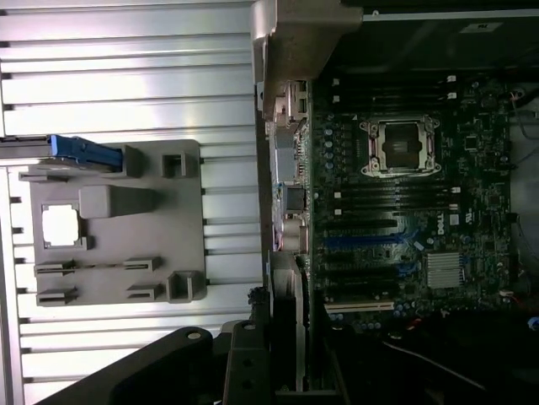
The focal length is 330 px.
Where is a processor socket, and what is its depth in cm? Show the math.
Location: (401, 141)
Endpoints: (369, 148), (434, 145)
Apparent span = √((434 − 369)² + (148 − 145)²) = 65 px
Actual span ≈ 8.2 cm
Distance from the camera = focal length × actual span ÷ apparent span = 330 × 8.2 ÷ 65 = 41.6 cm
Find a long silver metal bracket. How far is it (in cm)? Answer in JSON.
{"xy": [287, 56], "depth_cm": 11.9}
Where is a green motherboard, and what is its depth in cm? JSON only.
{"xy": [410, 218], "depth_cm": 41.8}
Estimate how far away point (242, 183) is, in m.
0.432
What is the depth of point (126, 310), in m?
0.437
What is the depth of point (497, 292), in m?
0.426
